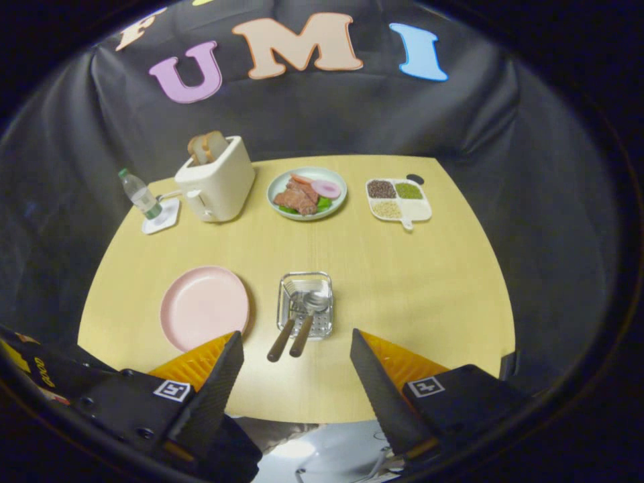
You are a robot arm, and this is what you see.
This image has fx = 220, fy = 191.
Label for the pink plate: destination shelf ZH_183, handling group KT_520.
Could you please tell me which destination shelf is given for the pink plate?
The destination shelf for the pink plate is ZH_183.
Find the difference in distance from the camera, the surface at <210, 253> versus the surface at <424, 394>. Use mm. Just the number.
424
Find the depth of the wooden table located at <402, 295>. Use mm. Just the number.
388
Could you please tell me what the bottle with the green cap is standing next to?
The bottle is standing next to the toaster.
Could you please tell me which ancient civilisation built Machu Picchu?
Machu Picchu was built by the Inca civilisation.
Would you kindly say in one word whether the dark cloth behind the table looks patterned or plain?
Plain
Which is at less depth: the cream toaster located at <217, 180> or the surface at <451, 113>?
cream toaster located at <217, 180>
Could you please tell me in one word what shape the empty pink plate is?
Round
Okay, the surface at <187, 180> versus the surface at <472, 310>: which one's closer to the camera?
surface at <472, 310>
